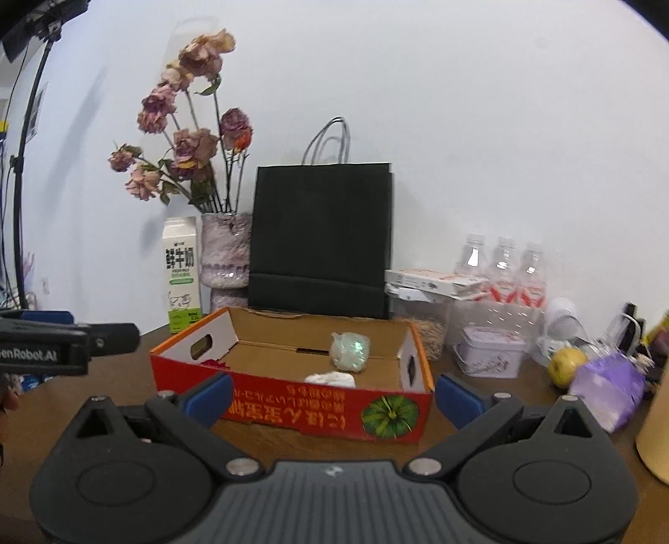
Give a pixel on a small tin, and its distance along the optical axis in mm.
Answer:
(489, 352), 455 mm

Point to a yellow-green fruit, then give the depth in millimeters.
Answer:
(567,366), 383 millimeters

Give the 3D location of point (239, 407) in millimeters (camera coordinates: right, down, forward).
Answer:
(-107, 119, 325)

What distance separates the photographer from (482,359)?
460 mm

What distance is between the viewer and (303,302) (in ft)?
1.819

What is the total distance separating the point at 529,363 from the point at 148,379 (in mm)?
668

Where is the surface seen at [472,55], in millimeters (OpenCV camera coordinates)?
(287, -516, 449)

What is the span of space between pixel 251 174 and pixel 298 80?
0.245 metres

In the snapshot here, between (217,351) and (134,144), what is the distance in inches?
29.57

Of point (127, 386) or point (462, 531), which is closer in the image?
point (462, 531)

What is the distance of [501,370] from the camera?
45.8cm

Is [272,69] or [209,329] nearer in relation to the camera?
[209,329]

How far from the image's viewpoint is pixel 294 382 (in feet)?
0.997

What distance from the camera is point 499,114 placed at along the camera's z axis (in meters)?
0.473

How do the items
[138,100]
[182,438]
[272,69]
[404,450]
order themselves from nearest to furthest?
[182,438] → [404,450] → [272,69] → [138,100]

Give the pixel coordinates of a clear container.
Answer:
(422, 322)

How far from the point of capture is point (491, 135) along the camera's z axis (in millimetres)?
490

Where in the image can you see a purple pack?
[606, 389]

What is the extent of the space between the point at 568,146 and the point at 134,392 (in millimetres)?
885

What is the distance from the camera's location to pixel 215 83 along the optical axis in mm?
363

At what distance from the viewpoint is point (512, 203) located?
0.513 meters
